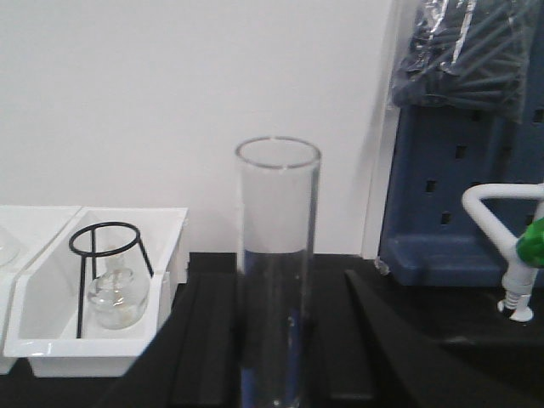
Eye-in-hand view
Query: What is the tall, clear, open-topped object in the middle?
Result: A clear glass or plastic tube
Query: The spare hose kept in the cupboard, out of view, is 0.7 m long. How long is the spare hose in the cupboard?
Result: The spare hose is 0.7 m long.
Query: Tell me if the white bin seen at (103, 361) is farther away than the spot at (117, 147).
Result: No
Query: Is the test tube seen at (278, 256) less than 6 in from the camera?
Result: Yes
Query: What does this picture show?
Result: It shows a tall clear tube held up in front of a dark work surface, with a white tray of lab-like items on the left and a dark blue panel on the right.
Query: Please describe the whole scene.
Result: A tall clear cylinder stands upright in the middle, in front of a dark surface and a plain white wall. On the left, a white tray holds a small clear glass vessel and a black ring-shaped stand. On the right are a dark blue panel with holes, some crumpled clear plastic and a white curved pipe-like object with a green part beside it.
